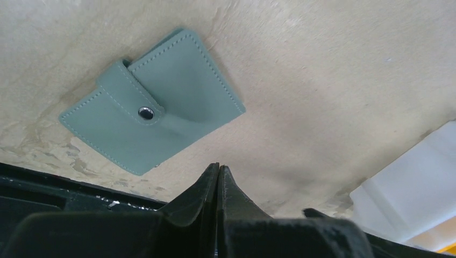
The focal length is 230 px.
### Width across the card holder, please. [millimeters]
Maybe 104 millimeters.

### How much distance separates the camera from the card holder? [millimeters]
About 152 millimeters.

